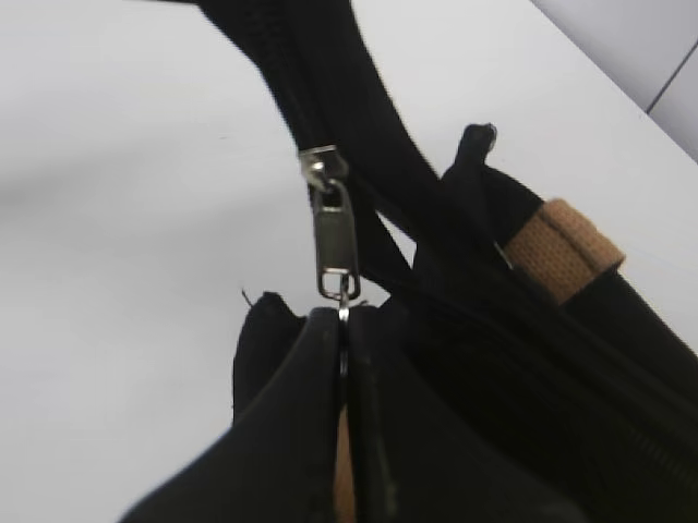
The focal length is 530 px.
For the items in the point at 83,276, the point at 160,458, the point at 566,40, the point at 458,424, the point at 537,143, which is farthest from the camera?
the point at 566,40

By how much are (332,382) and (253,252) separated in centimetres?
25.9

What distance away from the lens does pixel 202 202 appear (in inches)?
14.05

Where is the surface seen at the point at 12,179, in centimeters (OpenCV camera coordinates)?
(-22.9, -4.2, 36.5)

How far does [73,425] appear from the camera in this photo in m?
0.289

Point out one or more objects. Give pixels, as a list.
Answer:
- black zipper [328,76]

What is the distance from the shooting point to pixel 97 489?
0.274 meters

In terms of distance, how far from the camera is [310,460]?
2.60 inches

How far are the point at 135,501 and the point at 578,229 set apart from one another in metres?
0.247

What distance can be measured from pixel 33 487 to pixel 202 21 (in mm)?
351

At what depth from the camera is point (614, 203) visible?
14.04 inches

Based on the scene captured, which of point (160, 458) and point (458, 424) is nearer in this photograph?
point (458, 424)

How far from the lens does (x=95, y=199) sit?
14.07 inches

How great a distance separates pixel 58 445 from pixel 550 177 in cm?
33.7

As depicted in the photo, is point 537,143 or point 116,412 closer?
point 116,412

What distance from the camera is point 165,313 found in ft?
1.048

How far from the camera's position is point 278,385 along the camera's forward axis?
86mm

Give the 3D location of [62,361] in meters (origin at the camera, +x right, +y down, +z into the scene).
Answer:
(-0.164, 0.068, 0.306)
